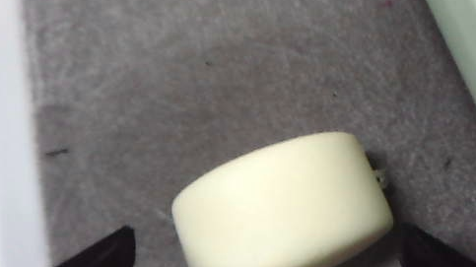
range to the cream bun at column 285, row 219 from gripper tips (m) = 0.01
